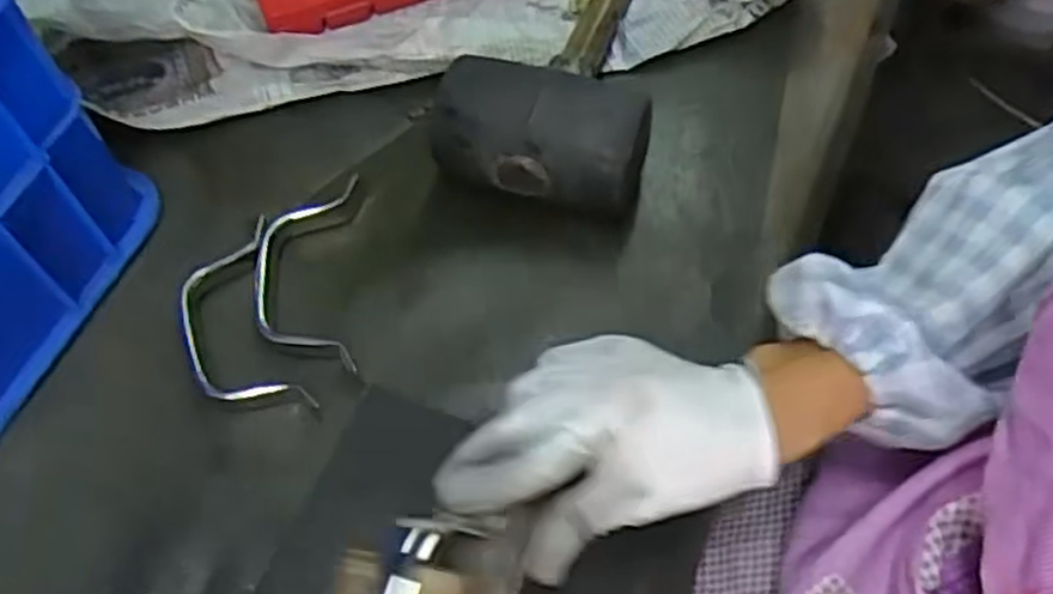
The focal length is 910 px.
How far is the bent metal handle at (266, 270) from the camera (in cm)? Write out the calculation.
Edges: (353, 173), (352, 374)
Physical size ≈ 11.1 cm
Size in the image = sqrt((353 - 352)^2 + (374 - 173)^2) = 201 px
Depth = focal length * physical size / size in the image = 910 * 11.1 / 201 = 50.3 cm
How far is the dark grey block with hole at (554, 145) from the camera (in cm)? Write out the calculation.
Edges: (431, 110), (646, 155)
Physical size ≈ 12.4 cm
Size in the image = sqrt((646 - 431)^2 + (155 - 110)^2) = 220 px
Depth = focal length * physical size / size in the image = 910 * 12.4 / 220 = 51.3 cm
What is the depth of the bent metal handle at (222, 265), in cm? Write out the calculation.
Edges: (261, 215), (319, 409)
Physical size ≈ 10.7 cm
Size in the image = sqrt((319 - 261)^2 + (409 - 215)^2) = 202 px
Depth = focal length * physical size / size in the image = 910 * 10.7 / 202 = 48.2 cm
